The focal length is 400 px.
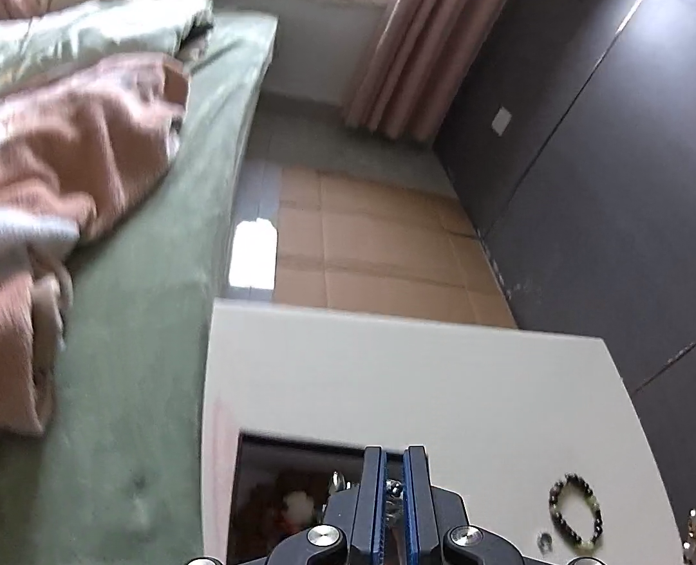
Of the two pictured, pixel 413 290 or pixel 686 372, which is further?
pixel 413 290

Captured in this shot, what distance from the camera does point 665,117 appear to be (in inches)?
25.49

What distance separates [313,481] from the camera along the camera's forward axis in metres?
0.209

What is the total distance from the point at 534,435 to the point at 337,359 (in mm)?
188

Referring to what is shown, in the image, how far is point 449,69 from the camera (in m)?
1.455

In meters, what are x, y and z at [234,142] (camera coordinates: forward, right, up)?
(0.545, -0.168, 0.210)

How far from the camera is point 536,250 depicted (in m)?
1.068

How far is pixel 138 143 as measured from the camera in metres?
0.368

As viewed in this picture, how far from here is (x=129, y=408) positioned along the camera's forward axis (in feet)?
0.761

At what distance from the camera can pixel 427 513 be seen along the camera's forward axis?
0.079m

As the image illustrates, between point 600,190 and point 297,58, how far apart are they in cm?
128.0

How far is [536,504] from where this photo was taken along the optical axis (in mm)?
256

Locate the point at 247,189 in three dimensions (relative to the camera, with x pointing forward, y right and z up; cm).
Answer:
(121.7, -32.0, 30.2)

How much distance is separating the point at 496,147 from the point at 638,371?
3.119ft

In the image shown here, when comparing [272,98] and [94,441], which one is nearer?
[94,441]

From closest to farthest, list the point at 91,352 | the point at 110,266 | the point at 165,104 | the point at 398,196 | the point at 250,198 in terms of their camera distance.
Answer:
the point at 91,352 → the point at 110,266 → the point at 165,104 → the point at 250,198 → the point at 398,196

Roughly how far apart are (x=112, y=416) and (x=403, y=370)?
228 mm

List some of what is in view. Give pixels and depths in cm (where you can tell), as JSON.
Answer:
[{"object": "open black jewelry box", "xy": [261, 488], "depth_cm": 19.8}, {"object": "bed", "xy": [145, 307], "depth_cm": 29.0}, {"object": "dark wardrobe wall", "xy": [679, 198], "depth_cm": 61.7}, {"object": "silver chain", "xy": [393, 492]}, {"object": "pink blanket", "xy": [3, 198]}]
